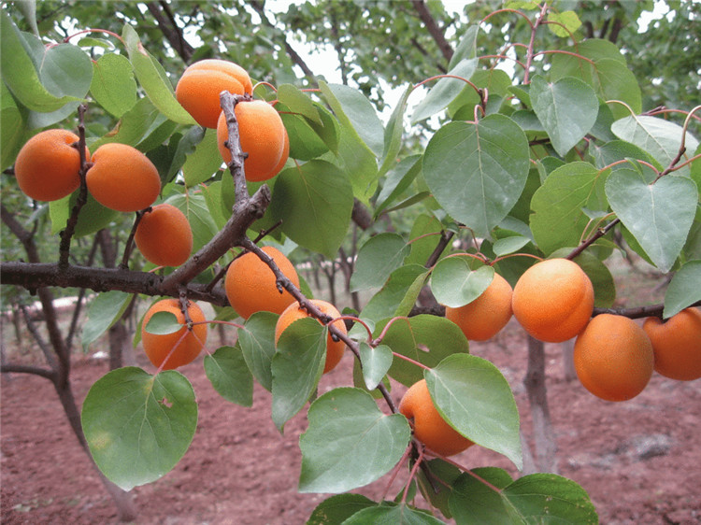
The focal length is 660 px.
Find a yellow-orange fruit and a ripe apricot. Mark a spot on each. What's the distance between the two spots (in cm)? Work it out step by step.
Yellow-orange fruit: at (553, 300), depth ≈ 38.0 cm
Ripe apricot: at (613, 358), depth ≈ 37.8 cm
Gap across the image ≈ 4.7 cm
Depth gap = 38.0 − 37.8 = 0.2 cm
Straight-line distance = √(gap across the image² + depth gap²) = √(4.7² + 0.2²) = 4.7 cm
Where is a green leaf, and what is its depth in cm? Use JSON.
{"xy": [138, 424], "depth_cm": 37.6}
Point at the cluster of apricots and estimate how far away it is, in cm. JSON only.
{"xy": [246, 111], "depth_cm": 36.5}
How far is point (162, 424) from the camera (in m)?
0.373
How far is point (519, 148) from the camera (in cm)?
40.8
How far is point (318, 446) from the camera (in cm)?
31.8
